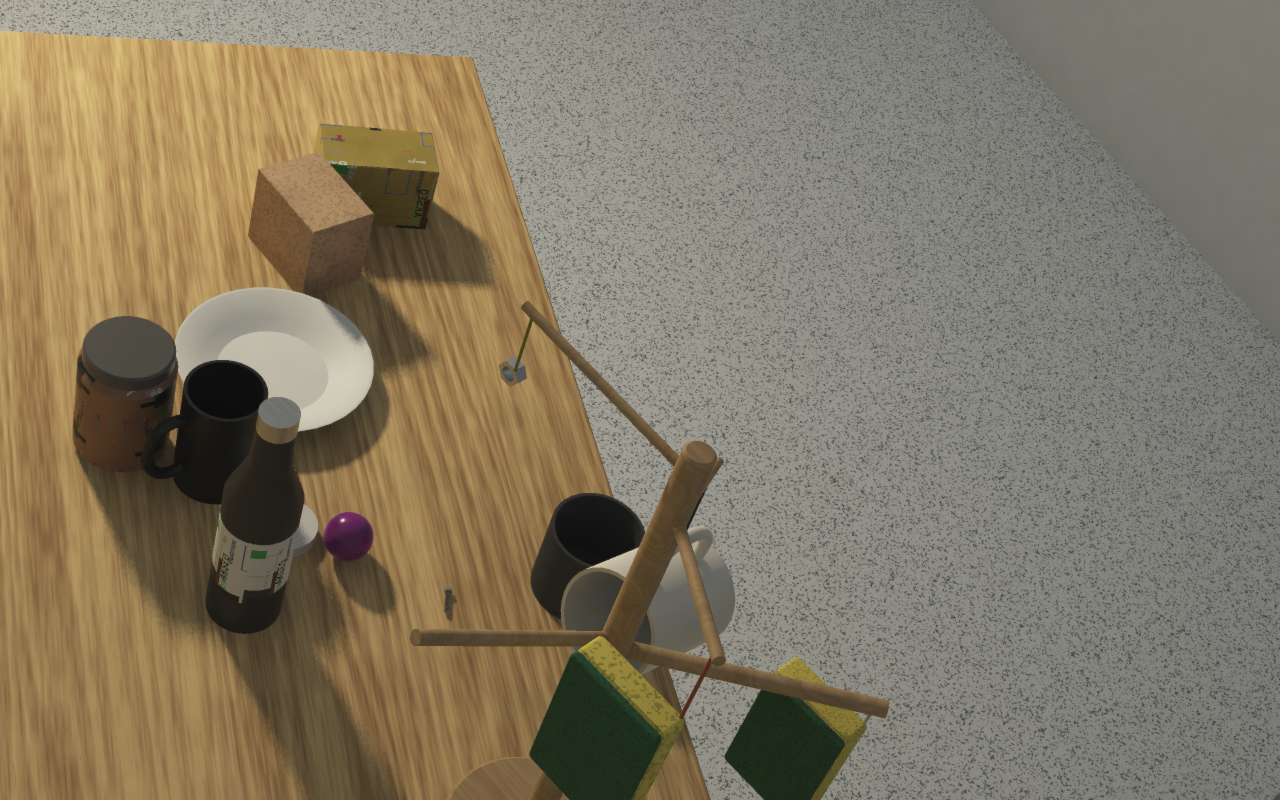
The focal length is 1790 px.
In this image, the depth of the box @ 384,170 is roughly 5.6 feet.
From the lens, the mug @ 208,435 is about 4.7 feet away.
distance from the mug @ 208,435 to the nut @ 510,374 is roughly 1.3 feet
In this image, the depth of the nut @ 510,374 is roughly 3.8 feet.
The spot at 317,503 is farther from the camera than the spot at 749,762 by 0.9 feet.
